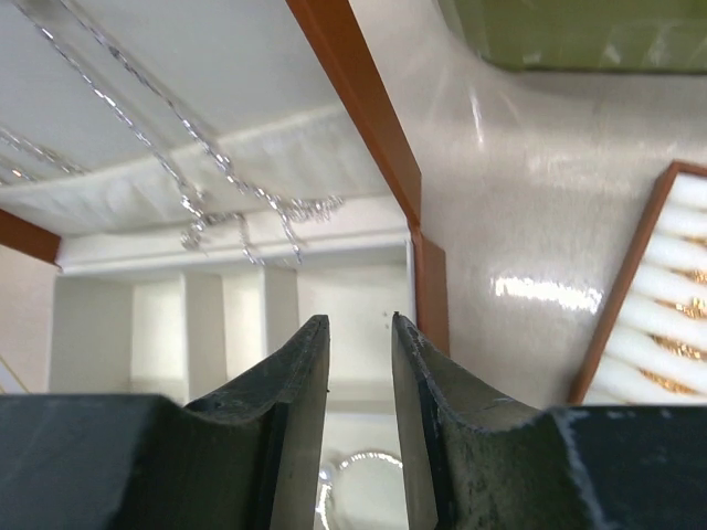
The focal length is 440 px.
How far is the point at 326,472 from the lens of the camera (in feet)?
0.822

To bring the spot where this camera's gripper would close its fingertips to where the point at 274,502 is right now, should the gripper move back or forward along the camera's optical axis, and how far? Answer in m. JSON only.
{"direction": "back", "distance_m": 0.084}

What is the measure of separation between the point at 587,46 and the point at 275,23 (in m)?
0.143

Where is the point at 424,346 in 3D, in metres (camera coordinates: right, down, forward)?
(0.016, 0.019, 0.112)

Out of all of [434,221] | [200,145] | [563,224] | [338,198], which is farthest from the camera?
[434,221]

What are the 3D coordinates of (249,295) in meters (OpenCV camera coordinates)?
(-0.073, 0.015, 0.282)

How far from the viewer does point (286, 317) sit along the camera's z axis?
0.253 meters

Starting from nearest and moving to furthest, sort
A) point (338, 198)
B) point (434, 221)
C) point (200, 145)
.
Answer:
point (200, 145), point (338, 198), point (434, 221)

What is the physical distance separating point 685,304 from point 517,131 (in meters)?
0.116

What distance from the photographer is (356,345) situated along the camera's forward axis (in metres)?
0.248

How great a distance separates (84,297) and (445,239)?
23.1cm

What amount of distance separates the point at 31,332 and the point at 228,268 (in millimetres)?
227

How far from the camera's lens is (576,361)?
212 millimetres

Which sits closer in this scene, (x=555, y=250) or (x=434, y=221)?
(x=555, y=250)

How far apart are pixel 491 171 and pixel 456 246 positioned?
45 mm

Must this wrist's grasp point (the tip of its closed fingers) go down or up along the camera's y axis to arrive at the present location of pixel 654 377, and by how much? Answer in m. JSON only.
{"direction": "down", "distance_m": 0.027}

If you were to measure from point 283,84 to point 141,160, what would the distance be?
8.1 cm

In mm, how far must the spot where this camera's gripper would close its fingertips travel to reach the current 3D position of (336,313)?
107

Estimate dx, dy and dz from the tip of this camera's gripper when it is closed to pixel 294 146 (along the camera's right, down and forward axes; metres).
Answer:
(-0.024, -0.065, 0.015)

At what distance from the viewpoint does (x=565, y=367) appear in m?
0.214

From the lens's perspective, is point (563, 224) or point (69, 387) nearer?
point (563, 224)

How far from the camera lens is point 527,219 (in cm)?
22.8

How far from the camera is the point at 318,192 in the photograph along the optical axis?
0.195 metres

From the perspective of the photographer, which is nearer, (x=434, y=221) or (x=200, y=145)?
(x=200, y=145)

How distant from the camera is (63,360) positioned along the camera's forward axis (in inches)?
10.28

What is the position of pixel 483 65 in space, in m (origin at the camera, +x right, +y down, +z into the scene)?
(0.068, -0.117, 0.244)

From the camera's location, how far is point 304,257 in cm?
21.9
